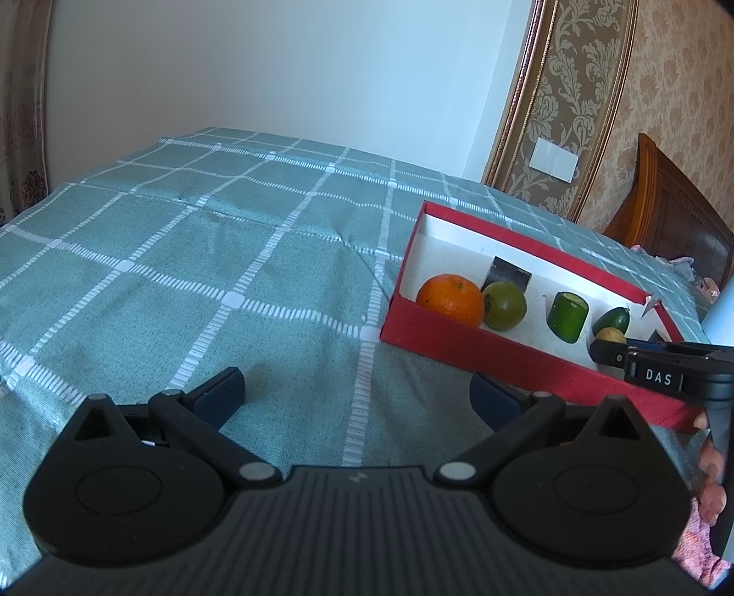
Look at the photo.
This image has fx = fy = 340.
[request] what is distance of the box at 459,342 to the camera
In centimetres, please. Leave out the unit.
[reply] 18.2
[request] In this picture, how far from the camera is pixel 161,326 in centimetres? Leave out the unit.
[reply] 16.8
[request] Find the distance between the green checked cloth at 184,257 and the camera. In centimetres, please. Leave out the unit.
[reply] 22.2
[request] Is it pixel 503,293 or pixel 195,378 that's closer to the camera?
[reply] pixel 195,378
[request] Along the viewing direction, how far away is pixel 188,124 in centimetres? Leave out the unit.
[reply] 69.1
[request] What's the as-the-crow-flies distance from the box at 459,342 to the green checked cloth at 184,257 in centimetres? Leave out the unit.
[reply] 19.2
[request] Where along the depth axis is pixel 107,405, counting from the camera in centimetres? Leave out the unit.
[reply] 7.5
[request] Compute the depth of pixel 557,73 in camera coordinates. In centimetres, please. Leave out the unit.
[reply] 63.6
